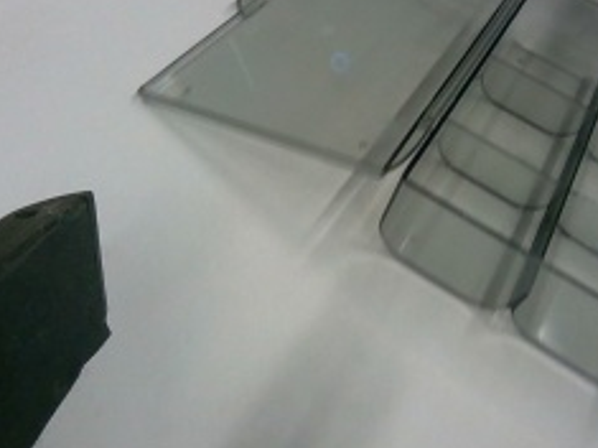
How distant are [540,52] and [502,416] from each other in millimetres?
220

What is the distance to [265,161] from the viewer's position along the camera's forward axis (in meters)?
0.245

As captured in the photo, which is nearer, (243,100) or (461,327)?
(461,327)

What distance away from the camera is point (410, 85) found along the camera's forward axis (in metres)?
0.287

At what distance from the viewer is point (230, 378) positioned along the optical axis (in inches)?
7.62

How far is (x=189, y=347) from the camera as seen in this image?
0.196 meters

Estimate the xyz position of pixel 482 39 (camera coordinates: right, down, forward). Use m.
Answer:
(0.084, -0.085, 0.246)

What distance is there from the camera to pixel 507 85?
0.298m

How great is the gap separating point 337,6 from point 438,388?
0.218 meters

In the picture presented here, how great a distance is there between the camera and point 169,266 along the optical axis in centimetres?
21.2

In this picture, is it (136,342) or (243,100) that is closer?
(136,342)

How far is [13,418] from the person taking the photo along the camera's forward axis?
70 mm

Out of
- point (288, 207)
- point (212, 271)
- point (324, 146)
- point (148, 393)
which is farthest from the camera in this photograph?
point (324, 146)

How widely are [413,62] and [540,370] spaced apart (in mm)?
171

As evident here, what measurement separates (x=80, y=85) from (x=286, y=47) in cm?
10.4

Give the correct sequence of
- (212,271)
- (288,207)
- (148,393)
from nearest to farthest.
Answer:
(148,393) → (212,271) → (288,207)

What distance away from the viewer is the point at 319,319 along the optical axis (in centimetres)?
21.0

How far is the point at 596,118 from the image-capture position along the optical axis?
265 millimetres

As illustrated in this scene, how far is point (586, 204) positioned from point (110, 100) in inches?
9.00

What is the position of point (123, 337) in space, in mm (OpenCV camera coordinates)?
(-60, 39, 195)

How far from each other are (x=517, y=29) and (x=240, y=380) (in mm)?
260

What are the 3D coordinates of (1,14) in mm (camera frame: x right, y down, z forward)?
(-144, -102, 266)

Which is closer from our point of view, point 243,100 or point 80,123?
point 80,123
